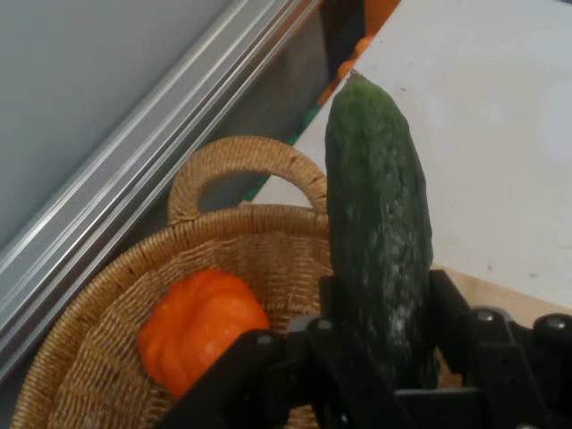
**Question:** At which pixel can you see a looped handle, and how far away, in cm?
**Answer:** [243, 170], 34 centimeters

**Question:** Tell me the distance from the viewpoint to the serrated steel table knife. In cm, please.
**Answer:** No serrated steel table knife in view

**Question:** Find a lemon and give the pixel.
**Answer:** Not found

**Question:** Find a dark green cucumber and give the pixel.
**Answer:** [381, 232]

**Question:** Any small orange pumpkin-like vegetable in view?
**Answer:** Yes

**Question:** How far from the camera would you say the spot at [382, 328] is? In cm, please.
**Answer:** ~16 centimeters

